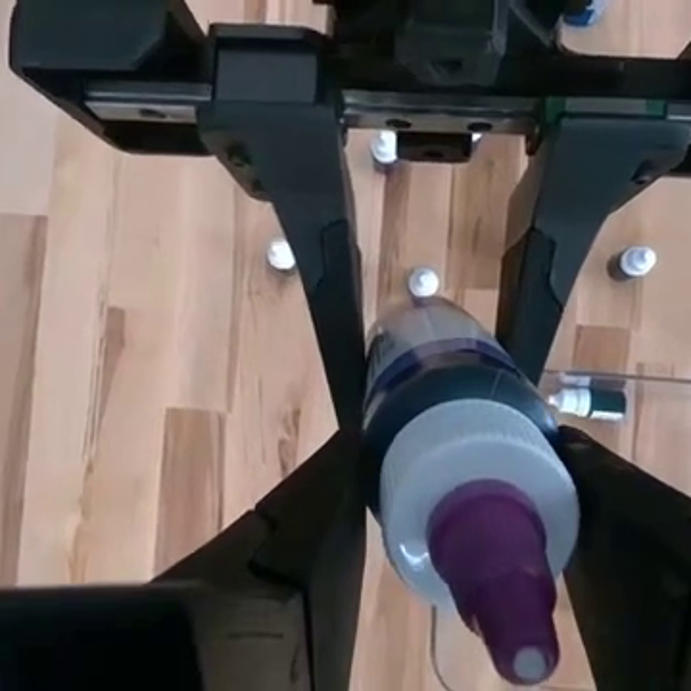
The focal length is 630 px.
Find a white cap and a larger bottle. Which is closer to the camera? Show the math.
White cap: pixel (421, 281), depth: about 38.3 cm
Larger bottle: pixel (476, 492), depth: about 8.4 cm
Depths: 8.4 < 38.3
Closer to the camera: larger bottle
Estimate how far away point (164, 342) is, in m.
0.42
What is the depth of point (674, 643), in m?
0.06
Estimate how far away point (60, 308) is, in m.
0.42
